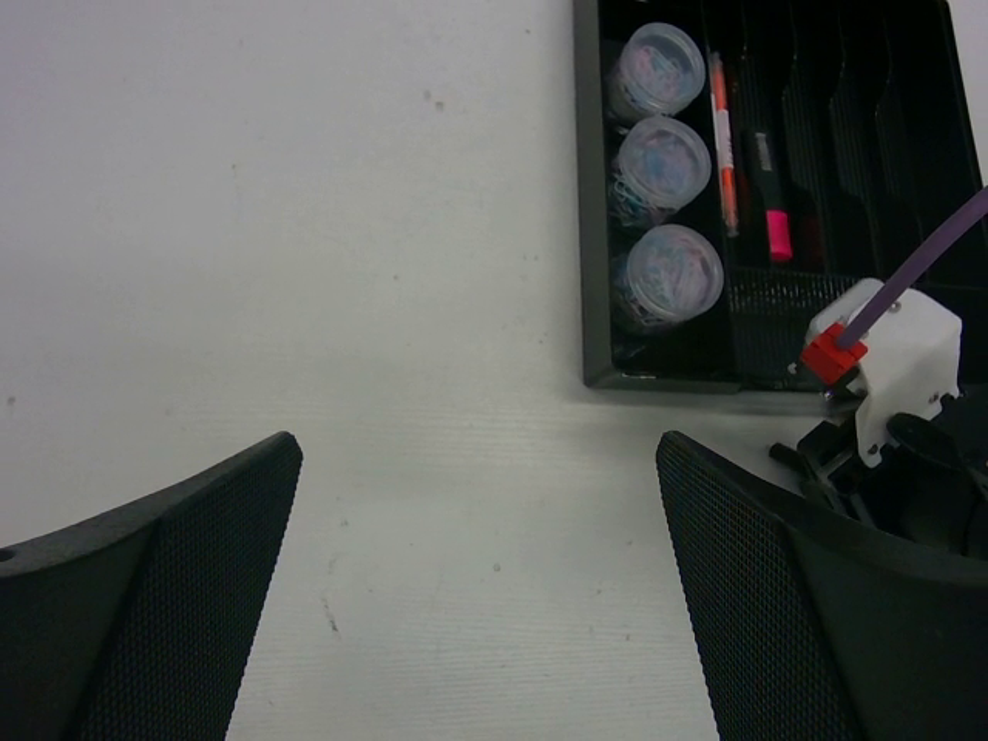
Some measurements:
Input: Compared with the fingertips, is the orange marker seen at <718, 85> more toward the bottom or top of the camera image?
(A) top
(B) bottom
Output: (A)
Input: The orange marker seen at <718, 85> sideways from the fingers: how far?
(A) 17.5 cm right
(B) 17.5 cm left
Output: (A)
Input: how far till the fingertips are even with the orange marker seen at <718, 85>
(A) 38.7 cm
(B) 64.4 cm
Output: (A)
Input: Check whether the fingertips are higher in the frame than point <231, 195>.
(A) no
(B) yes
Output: (A)
